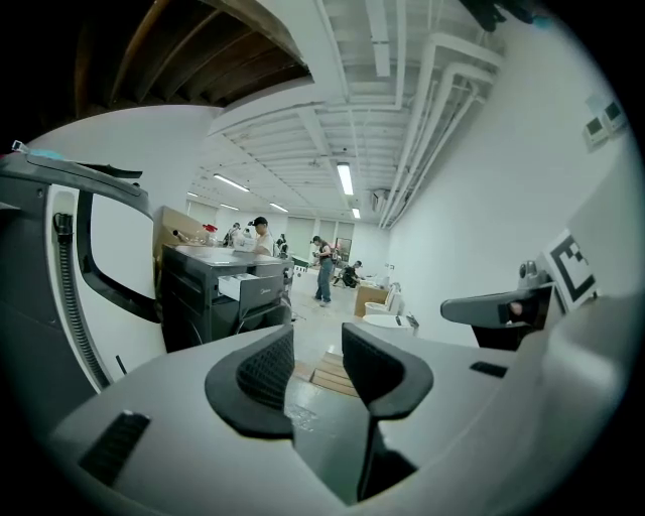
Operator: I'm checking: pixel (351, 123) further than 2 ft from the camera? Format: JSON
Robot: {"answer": true}
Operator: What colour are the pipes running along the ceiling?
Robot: White
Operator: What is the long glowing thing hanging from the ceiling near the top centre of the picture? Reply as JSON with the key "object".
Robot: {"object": "strip light"}
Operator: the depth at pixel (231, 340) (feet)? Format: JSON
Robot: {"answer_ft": 0.3}
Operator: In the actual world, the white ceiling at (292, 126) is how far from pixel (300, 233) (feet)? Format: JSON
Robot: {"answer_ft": 10.7}
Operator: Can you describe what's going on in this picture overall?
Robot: This is a wide fisheye view of a bright indoor workspace with white walls, exposed pipes and strip lights overhead. Several people are standing or crouching further back in the room, among equipment and boxes. The dark, textured fingers of a gripper are visible in the foreground.
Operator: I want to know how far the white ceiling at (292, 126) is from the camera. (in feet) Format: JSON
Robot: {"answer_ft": 5.6}
